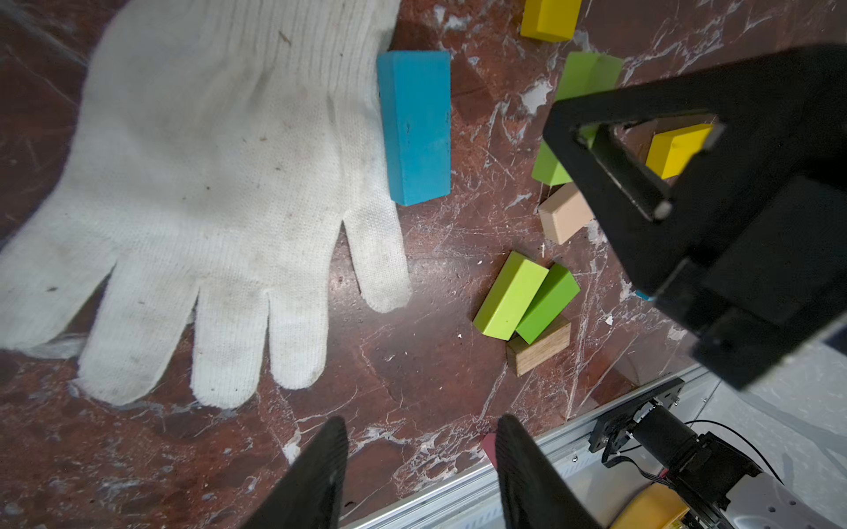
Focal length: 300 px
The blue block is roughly 3.2 centimeters across.
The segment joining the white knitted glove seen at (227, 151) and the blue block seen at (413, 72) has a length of 8.0 centimeters.
